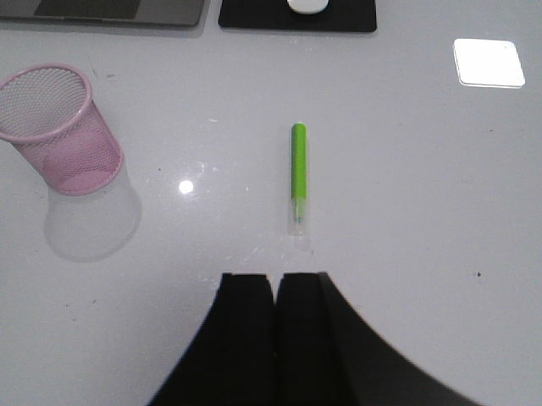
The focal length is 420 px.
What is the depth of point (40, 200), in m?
0.426
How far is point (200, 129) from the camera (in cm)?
46.7
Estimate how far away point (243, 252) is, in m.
0.393
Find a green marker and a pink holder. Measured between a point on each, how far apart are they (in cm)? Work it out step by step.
Green marker: pixel (298, 130), depth ≈ 44.6 cm
Pink holder: pixel (52, 120), depth ≈ 41.9 cm
Difference in the image plane ≈ 24.8 cm
Depth difference = 44.6 - 41.9 = 2.7 cm
Distance = sqrt(difference in the image plane^2 + depth difference^2) = sqrt(24.8^2 + 2.7^2) = 24.9 cm
